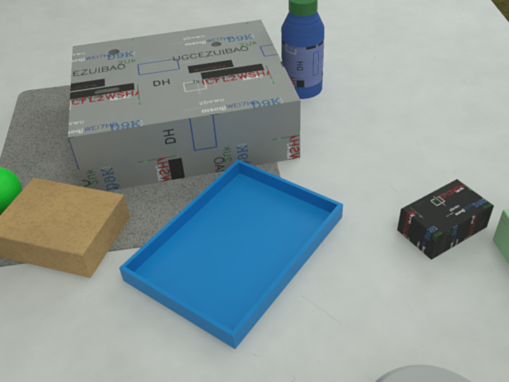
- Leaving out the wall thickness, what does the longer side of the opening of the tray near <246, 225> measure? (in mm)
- roughly 149 mm
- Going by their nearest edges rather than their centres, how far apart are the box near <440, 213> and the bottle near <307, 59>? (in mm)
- roughly 205 mm
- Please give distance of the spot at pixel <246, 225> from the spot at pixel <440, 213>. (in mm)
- roughly 160 mm
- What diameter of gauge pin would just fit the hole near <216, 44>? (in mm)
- roughly 11 mm
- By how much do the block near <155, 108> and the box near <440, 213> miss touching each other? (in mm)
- roughly 125 mm
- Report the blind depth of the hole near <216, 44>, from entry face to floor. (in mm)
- roughly 5 mm
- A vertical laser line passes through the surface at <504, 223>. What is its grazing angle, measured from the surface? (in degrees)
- roughly 0°
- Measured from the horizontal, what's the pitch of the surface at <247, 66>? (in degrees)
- roughly 0°
